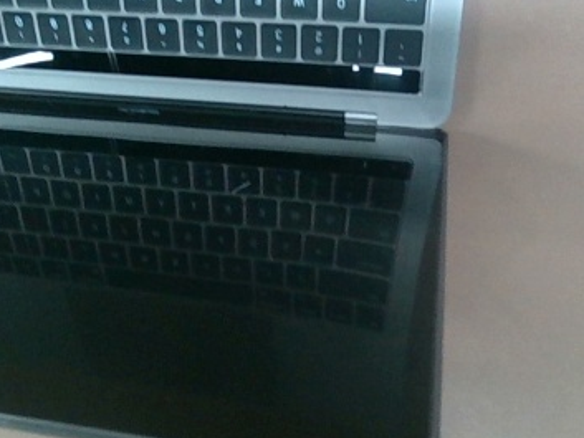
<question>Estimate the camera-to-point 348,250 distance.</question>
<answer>~20.4cm</answer>
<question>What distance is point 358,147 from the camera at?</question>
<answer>~28.0cm</answer>
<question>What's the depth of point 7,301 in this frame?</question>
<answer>~18.0cm</answer>
